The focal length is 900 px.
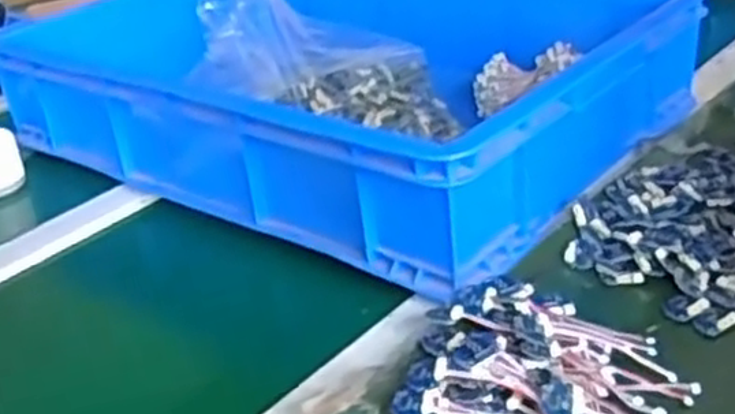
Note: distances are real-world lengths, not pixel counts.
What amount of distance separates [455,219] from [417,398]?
0.408 ft

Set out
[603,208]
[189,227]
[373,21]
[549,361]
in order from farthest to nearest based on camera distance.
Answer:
[373,21]
[189,227]
[603,208]
[549,361]

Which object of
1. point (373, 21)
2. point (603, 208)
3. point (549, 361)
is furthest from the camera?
point (373, 21)

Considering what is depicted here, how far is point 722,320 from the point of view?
596 mm

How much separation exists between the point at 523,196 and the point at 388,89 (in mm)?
237

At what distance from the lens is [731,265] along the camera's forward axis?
644mm

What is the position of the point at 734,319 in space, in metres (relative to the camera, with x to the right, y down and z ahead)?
(0.238, 0.073, 0.597)

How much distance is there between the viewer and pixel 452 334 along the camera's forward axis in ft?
1.890

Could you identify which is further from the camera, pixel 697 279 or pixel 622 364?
pixel 697 279

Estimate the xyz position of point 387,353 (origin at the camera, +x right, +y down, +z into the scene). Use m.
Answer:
(0.012, 0.092, 0.572)

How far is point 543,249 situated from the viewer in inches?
26.56

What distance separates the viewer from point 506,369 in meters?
0.539

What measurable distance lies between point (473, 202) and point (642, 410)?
171 millimetres

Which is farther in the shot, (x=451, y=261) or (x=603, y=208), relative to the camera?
(x=603, y=208)

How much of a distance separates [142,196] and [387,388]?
0.374 metres

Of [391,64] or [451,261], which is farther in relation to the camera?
[391,64]

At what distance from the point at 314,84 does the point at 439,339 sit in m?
0.372

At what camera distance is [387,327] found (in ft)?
1.997

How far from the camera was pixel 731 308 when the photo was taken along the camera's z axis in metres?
0.606

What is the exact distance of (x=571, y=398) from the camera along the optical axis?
1.700 feet

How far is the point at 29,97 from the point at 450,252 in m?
0.515

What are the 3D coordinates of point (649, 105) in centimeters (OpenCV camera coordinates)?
(24.8, -8.9, 79.8)

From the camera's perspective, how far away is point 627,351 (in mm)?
569
